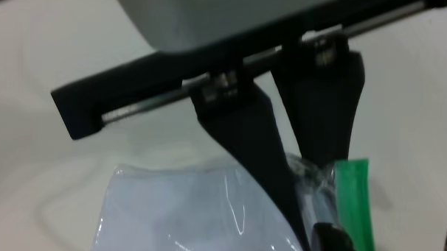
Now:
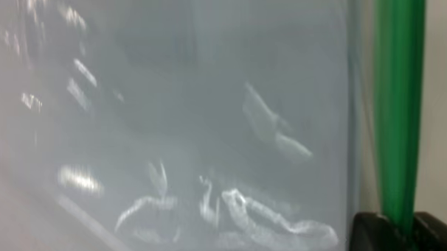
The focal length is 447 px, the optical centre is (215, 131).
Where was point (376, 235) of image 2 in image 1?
on the gripper
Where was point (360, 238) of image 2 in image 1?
on the gripper
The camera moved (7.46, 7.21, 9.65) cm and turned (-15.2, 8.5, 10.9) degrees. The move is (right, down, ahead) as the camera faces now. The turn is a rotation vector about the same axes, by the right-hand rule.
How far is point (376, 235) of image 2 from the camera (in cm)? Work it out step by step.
Same point in image 1: it moves with the camera, so can't triangulate
Estimated depth ≈ 11.3 cm
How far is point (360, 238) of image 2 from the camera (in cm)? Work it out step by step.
Same point in image 1: it moves with the camera, so can't triangulate
Estimated depth ≈ 11.7 cm
